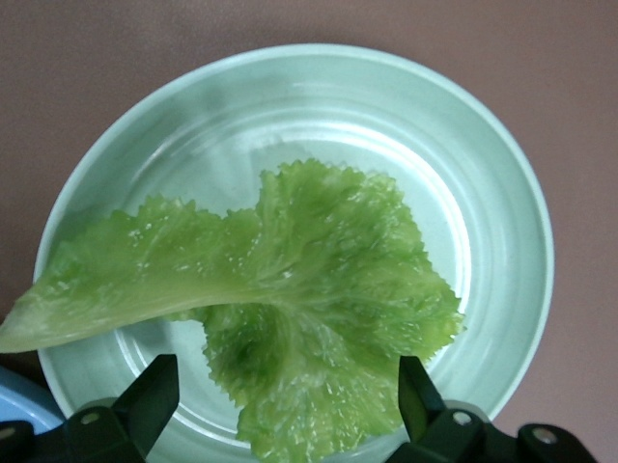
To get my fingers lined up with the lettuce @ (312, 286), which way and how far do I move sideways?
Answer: right: 10 millimeters
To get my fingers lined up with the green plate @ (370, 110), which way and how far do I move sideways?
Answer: right: 32 millimeters
